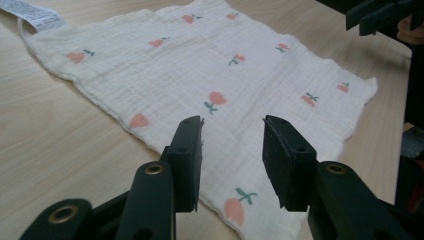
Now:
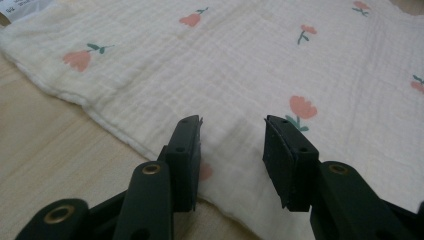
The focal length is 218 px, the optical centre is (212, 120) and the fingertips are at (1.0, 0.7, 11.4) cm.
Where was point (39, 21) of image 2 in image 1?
[55, 33]
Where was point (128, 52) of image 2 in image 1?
[109, 57]
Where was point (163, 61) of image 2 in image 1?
[131, 64]
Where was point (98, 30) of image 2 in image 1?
[93, 43]
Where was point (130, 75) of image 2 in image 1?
[108, 69]
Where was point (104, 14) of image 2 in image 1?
[98, 34]
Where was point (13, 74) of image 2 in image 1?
[34, 62]
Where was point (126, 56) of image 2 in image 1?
[107, 59]
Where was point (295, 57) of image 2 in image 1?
[223, 71]
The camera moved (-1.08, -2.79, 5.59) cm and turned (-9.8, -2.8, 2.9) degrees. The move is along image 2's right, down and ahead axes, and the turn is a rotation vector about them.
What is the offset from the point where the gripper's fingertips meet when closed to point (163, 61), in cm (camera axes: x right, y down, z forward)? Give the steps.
Same point in image 1: (131, 64)
Lens distortion: too large to triangulate
Estimated depth ~ 14.2 cm
Right of the camera = (x - centre x) * depth / focal length = (163 - 212) * 14.2 / 218 = -3.2 cm
Down from the camera = (y - centre y) * depth / focal length = (61 - 120) * 14.2 / 218 = -3.8 cm
From the fingertips = (right, down, depth) - fingertips = (-3.2, -3.8, 14.2) - (1.0, 0.7, 11.4) = (-4.2, -4.5, 2.8) cm
If I closed now, would that point be between the fingertips? no
